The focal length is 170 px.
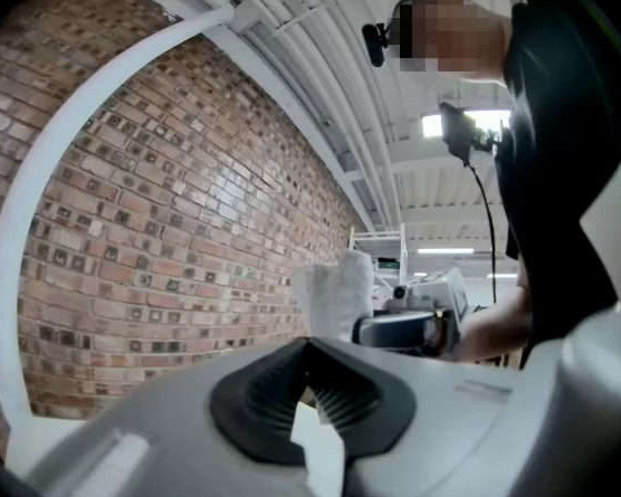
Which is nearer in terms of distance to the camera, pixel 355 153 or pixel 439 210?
pixel 355 153

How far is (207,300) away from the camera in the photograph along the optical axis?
59.9cm

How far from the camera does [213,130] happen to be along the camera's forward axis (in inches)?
24.16

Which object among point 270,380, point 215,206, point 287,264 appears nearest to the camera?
point 270,380

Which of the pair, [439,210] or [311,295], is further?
[439,210]

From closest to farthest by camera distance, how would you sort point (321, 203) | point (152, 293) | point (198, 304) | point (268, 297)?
point (152, 293), point (198, 304), point (268, 297), point (321, 203)

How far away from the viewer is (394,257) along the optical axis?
204.0cm

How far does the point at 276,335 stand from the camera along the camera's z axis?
36.41 inches

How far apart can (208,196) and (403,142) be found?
1.811m

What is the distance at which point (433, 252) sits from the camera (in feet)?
9.341

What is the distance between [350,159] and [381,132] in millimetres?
767

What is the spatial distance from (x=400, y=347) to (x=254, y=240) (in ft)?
2.608

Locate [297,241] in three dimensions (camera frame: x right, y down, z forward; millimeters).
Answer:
(-86, -46, 1124)

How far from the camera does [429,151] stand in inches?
51.20

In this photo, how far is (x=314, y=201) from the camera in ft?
4.299

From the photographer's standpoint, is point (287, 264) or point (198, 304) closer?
point (198, 304)

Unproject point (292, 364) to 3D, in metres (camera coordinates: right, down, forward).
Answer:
(-0.009, 0.066, 0.083)

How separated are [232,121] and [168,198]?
0.534 m

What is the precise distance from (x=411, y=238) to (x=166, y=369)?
4.109 m

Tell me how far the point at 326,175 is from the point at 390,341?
156.4 centimetres

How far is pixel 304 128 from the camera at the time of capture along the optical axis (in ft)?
3.908

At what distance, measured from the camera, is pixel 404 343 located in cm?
13.7

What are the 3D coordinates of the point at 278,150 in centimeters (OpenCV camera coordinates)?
(-19.5, -63.4, 98.2)
